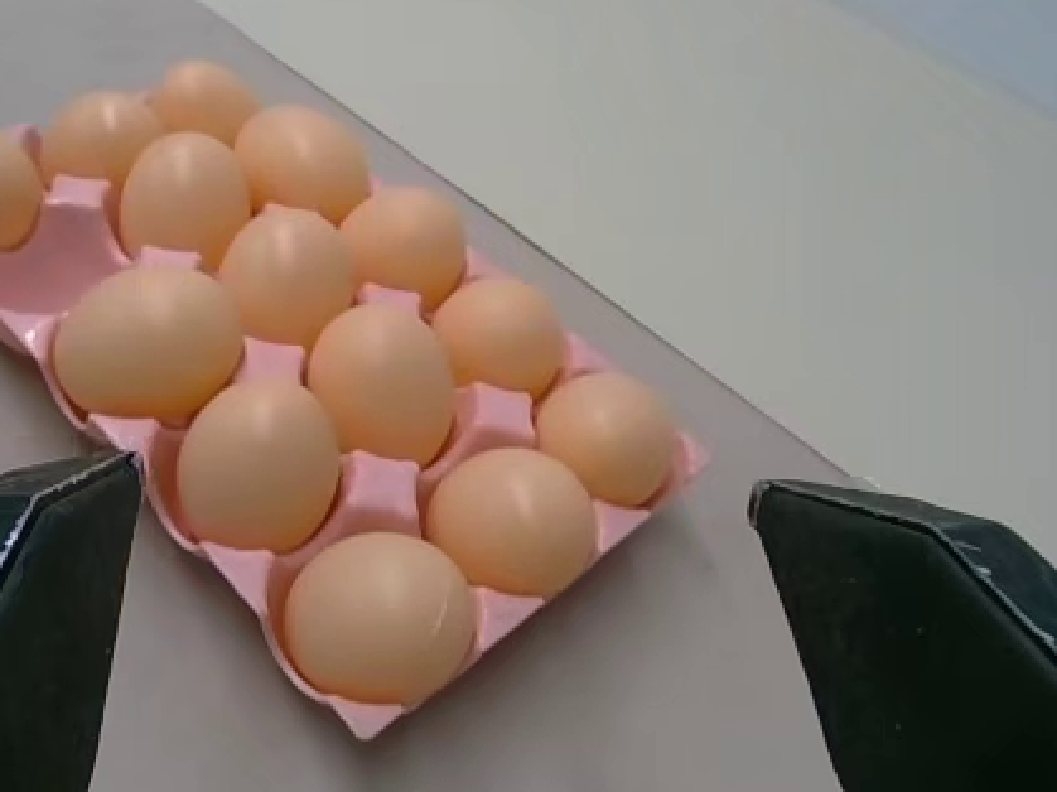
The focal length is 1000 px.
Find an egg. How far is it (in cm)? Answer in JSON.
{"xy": [382, 606], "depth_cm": 20.8}
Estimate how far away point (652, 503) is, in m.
0.269
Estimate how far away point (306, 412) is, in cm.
23.5
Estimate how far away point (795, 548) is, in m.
0.094
